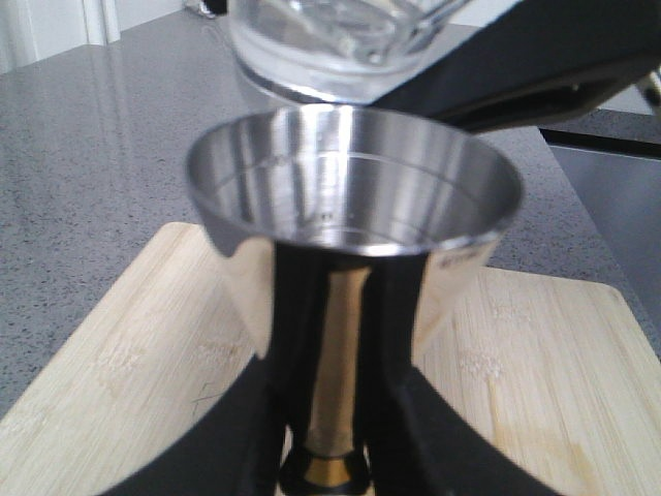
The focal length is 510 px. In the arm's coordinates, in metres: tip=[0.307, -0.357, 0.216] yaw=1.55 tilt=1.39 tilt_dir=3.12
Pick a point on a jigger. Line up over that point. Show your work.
Jigger: pixel (350, 222)
Going straight down, the gripper lands at: (329, 372)
Error right in the image ≈ 0.002 m
Error up in the image ≈ -0.001 m
Image right, in the arm's axes = (cos(yaw), sin(yaw)) = (cos(1.55), sin(1.55)) = (0.021, 1.000)
Image up, in the arm's axes = (-sin(yaw), cos(yaw)) = (-1.000, 0.021)
Move = error right × image right + error up × image up = 0.002 × (0.021, 1.000) + (-0.001) × (-1.000, 0.021) = (0.001, 0.002) m
Goal = tip + move = (0.307, -0.357) + (0.001, 0.002) = (0.308, -0.355) m
Distance to move = √(0.001² + 0.002²) = 0.002 m
Already lined up (within 0.02 m)? 0.002 < 0.02, so yes
